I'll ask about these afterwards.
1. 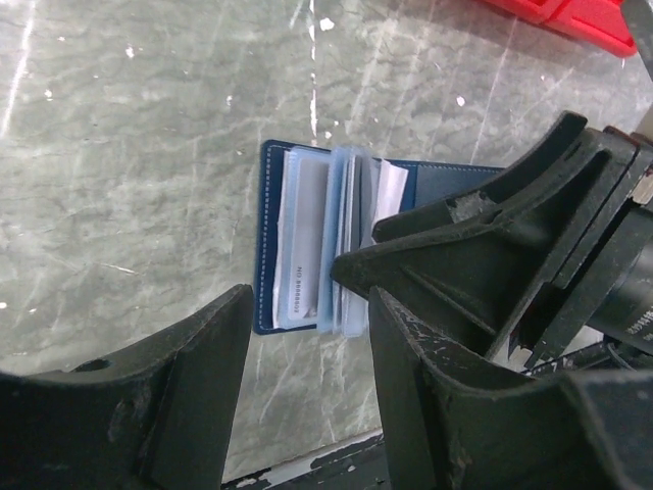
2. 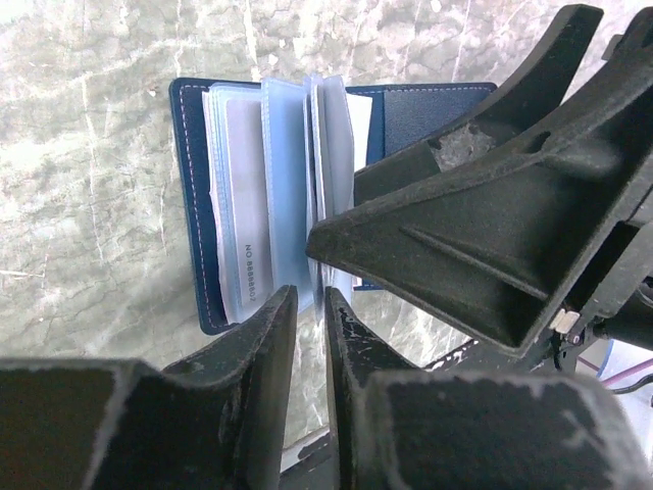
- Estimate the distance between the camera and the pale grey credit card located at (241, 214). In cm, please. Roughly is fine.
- 16cm.
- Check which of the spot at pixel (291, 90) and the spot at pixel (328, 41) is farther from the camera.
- The spot at pixel (328, 41).
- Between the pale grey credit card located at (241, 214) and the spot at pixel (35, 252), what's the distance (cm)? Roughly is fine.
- 7cm.
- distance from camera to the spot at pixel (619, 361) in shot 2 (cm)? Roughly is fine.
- 45cm.
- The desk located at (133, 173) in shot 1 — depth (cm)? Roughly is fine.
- 18cm.
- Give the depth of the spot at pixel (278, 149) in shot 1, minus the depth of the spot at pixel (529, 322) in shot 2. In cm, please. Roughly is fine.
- 9cm.
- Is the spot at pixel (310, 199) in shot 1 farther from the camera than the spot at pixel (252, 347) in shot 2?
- Yes.
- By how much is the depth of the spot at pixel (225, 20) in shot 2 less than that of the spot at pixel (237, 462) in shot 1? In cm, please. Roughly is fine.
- 7cm.
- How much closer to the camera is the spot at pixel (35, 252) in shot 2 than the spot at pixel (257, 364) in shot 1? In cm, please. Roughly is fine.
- 9cm.
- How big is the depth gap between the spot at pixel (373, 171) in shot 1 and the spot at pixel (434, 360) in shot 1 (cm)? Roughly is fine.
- 16cm.
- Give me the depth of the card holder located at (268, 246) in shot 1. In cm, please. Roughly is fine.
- 22cm.
